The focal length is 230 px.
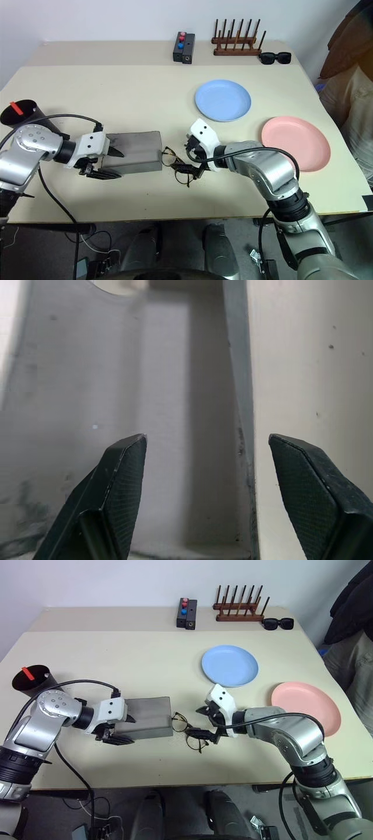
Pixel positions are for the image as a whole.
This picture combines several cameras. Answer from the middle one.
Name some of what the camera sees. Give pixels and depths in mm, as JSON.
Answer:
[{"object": "case", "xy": [116, 385], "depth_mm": 137}]

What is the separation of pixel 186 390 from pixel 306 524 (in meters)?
0.089

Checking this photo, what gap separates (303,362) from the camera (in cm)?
13.7

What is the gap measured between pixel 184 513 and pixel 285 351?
110 mm

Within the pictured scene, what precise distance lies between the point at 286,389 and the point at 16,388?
0.531 ft

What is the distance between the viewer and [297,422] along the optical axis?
12.8 centimetres

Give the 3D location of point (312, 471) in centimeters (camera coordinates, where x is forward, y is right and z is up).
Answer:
(6.9, 3.8, -1.5)

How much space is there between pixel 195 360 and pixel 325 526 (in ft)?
0.343

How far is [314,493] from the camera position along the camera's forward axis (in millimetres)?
68

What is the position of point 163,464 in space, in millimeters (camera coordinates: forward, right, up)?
(125, -12, -23)

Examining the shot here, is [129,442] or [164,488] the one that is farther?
[164,488]

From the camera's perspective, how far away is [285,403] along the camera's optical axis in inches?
5.13

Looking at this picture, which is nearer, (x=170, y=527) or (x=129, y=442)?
(x=129, y=442)

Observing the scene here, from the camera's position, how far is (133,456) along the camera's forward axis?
85mm

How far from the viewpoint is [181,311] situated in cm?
14.5

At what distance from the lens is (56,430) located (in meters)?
0.132

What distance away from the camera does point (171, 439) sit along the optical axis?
128 millimetres

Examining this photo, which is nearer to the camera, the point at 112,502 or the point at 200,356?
the point at 112,502
